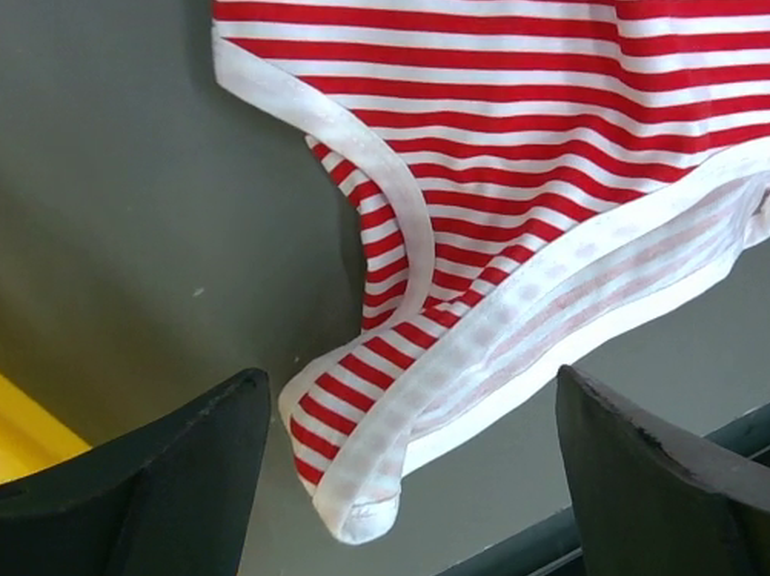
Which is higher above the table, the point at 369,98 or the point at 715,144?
point at 715,144
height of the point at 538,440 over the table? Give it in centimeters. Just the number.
0.0
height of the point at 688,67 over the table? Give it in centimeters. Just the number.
6.4
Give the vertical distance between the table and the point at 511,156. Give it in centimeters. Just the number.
3.4
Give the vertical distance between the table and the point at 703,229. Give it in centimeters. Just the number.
2.9
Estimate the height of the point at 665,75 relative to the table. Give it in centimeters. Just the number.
6.3
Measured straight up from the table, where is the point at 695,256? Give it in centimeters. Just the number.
2.4
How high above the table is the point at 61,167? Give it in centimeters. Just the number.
0.0
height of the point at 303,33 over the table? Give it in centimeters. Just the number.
2.4
